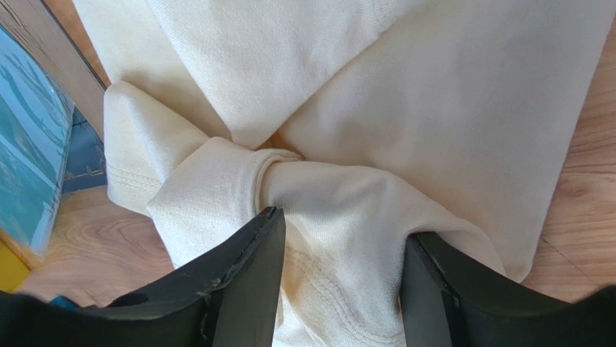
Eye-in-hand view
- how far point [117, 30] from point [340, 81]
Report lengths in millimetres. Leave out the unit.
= 102
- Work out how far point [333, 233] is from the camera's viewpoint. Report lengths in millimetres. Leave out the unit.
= 140
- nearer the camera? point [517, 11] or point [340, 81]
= point [517, 11]
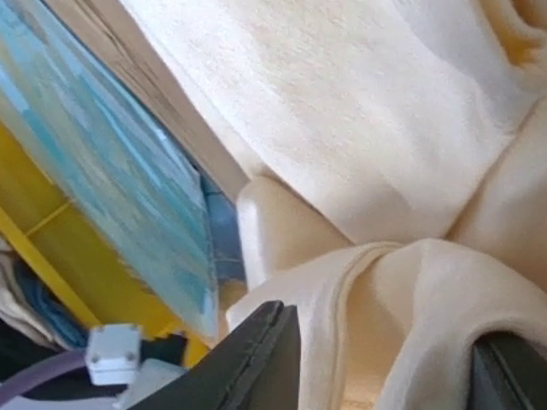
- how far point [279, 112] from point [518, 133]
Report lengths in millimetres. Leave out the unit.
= 56
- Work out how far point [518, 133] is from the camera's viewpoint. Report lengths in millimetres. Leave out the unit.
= 135
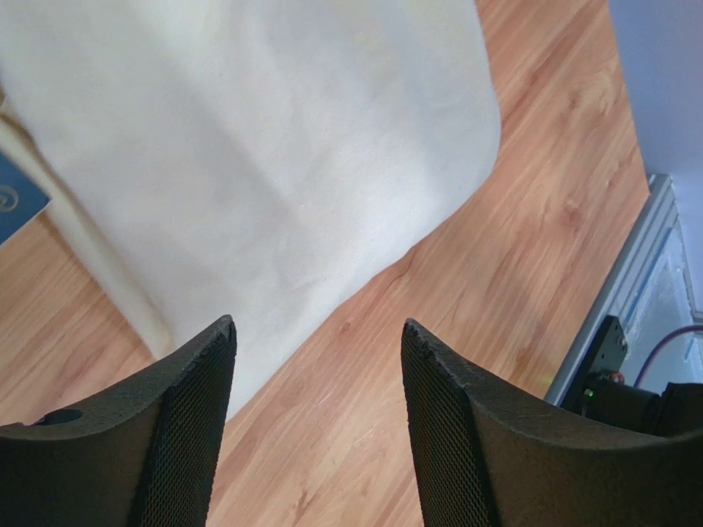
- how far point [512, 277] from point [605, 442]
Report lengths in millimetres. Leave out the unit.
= 364
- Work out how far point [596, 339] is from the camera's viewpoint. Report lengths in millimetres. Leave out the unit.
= 531
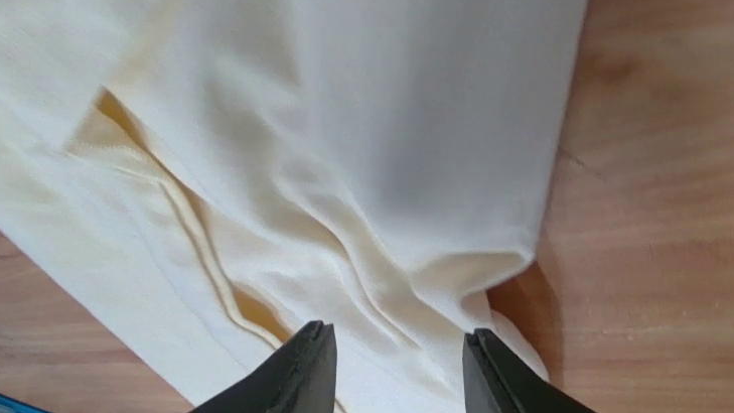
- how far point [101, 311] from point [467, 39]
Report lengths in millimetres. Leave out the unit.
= 232
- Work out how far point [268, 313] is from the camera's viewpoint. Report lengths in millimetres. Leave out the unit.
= 233
